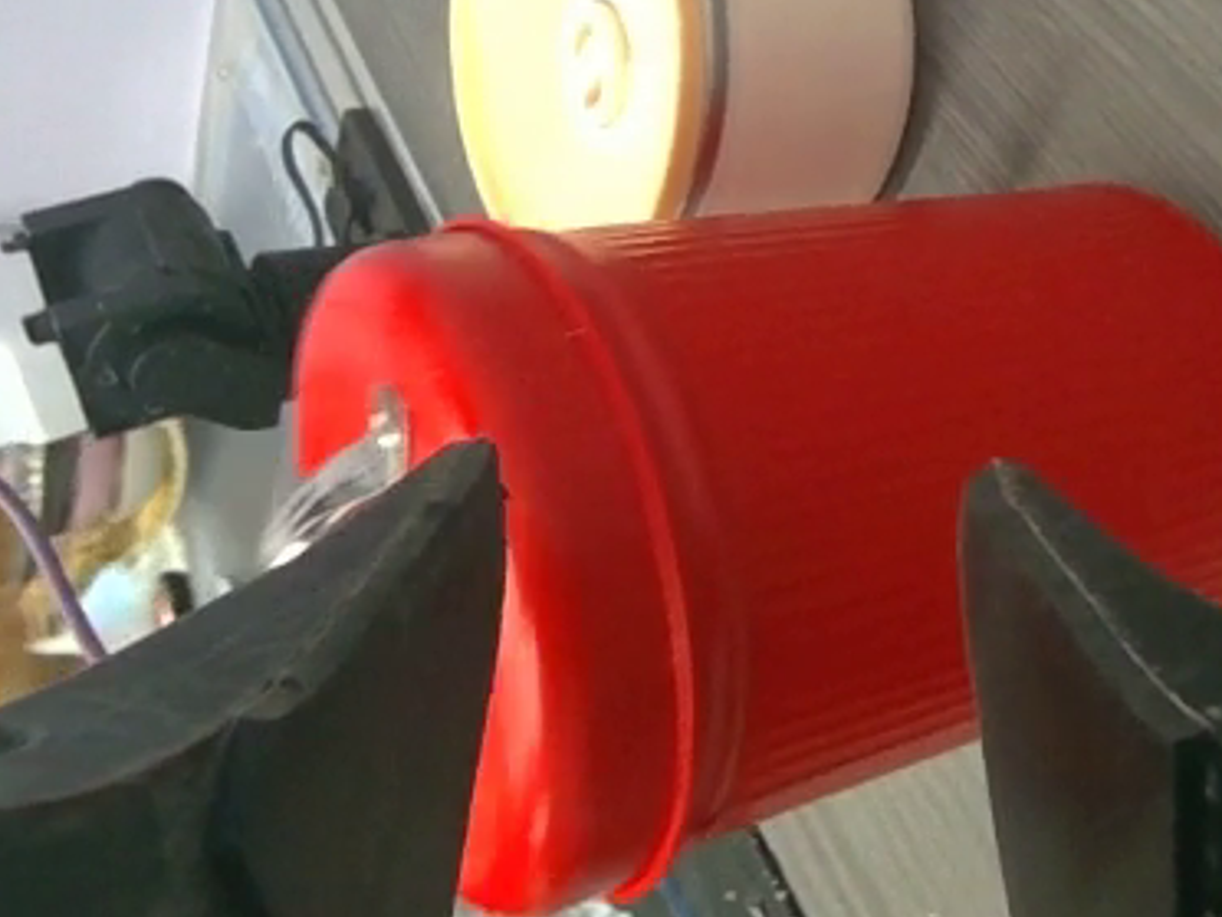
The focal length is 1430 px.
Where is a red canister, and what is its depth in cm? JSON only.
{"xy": [747, 382], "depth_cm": 20.4}
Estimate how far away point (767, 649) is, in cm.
19.7
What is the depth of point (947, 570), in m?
0.214
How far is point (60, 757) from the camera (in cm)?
7.0
